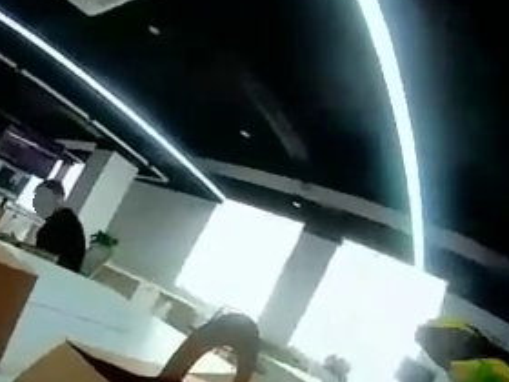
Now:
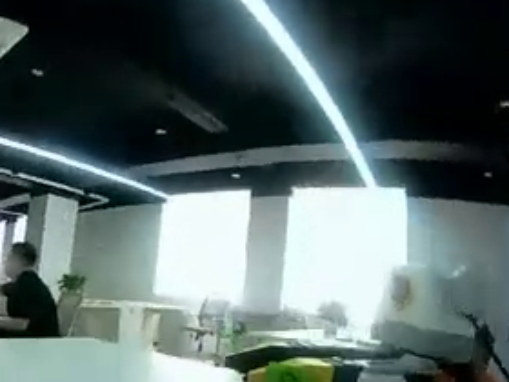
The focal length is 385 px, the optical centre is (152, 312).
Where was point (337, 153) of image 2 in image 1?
[398, 223]
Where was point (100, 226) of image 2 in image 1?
[150, 201]
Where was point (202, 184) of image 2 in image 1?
[261, 201]
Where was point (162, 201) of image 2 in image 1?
[218, 201]
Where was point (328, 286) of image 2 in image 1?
[341, 342]
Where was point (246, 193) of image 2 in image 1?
[298, 226]
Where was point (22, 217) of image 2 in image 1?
[80, 164]
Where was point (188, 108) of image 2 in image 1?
[278, 123]
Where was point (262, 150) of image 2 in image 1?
[328, 190]
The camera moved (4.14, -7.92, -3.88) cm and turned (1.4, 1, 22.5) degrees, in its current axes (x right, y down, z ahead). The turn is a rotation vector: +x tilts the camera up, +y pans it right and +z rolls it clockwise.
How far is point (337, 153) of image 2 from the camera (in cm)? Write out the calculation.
Same point in image 1: (398, 223)
Lens distortion: too large to triangulate
Estimated depth: about 347.5 cm
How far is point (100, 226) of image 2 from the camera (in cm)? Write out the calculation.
Same point in image 1: (150, 201)
Lens distortion: small
With the camera's turn undone = (150, 201) rotated by (-1.4, -1, -22.5) degrees = (103, 221)
Shift in y = 221 - 226 = -5 px, too small to triangulate
Estimated depth: about 586.9 cm
